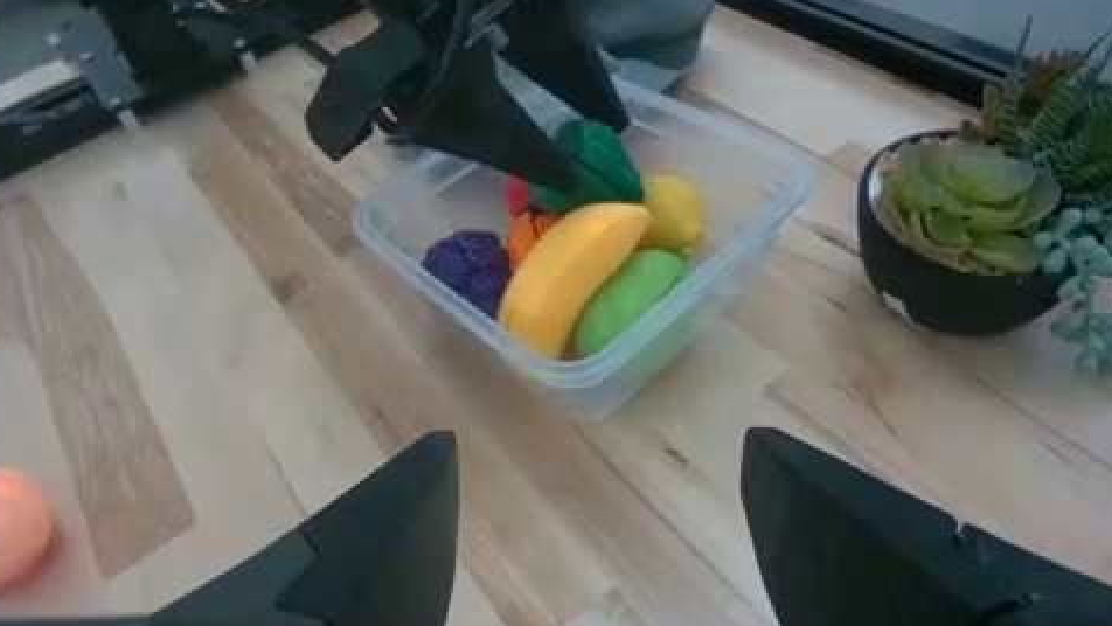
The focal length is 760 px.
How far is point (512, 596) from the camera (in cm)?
30.7
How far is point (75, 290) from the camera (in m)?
0.483
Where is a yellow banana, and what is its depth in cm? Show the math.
Position in the image: (571, 272)
Edge pixels: (534, 242), (602, 287)
Size in the image = √((602 - 534)² + (287 - 242)²) = 82 px
True size ≈ 3.7 cm
Distance from the camera = focal length · true size / size in the image = 760 · 3.7 / 82 = 34.3 cm
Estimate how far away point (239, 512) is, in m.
0.353
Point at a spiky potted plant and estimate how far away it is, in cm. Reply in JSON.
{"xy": [996, 206], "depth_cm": 30.4}
